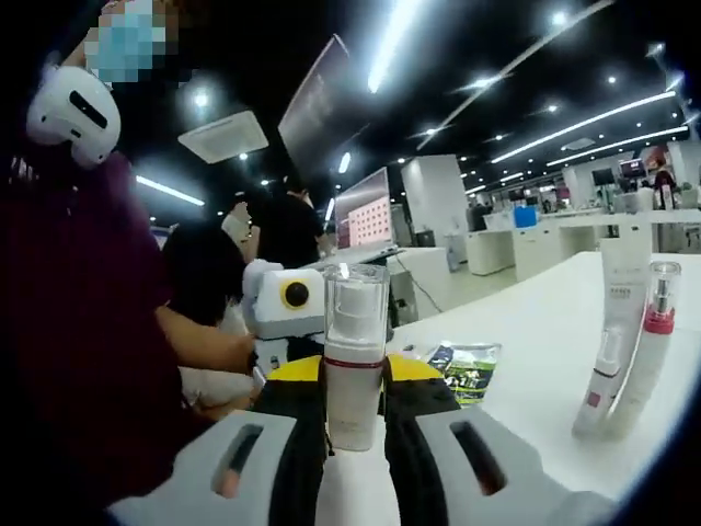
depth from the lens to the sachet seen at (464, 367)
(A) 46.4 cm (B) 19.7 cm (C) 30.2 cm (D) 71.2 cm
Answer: C
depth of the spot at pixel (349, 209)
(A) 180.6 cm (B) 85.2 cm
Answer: B
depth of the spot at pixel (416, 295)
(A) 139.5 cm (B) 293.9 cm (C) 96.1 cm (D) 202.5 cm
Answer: D
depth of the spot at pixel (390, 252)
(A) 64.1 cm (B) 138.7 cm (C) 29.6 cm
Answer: A
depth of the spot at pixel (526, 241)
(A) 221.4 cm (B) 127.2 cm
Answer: A
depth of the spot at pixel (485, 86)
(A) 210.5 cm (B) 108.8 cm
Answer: A
